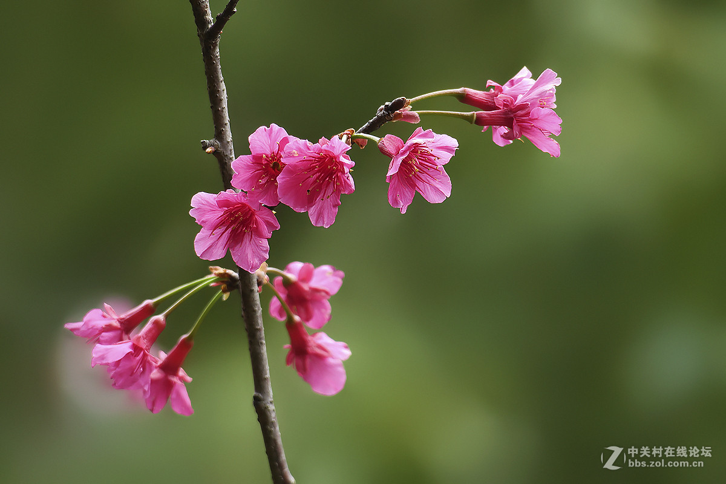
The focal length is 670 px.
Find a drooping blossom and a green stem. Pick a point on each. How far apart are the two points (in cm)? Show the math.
Drooping blossom: pixel (519, 109), depth ≈ 19.7 cm
Green stem: pixel (452, 115), depth ≈ 19.9 cm
Offset across the image ≈ 2.0 cm
Depth offset = 19.9 − 19.7 = 0.2 cm
Distance = √(offset across the image² + depth offset²) = √(2.0² + 0.2²) = 2.0 cm
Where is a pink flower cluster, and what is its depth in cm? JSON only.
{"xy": [313, 314], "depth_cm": 21.3}
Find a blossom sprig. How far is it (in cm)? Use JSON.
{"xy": [139, 345], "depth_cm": 19.5}
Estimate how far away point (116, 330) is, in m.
0.204
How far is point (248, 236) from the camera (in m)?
0.192
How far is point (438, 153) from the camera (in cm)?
19.6
